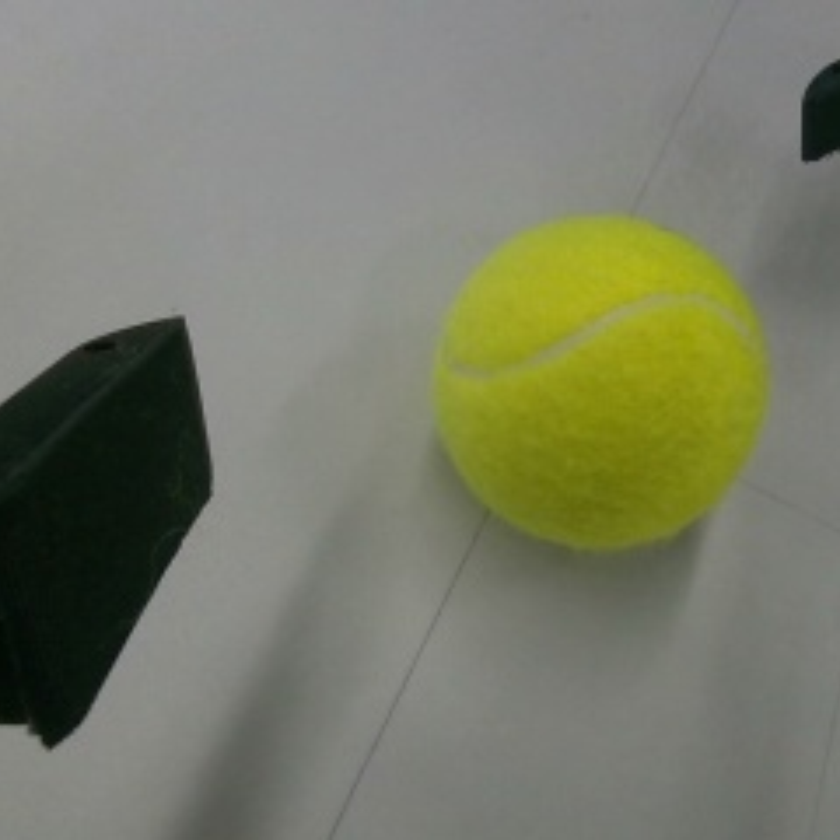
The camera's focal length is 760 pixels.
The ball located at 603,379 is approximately 2.4 inches in width.
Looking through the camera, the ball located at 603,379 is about 4.9 inches away.
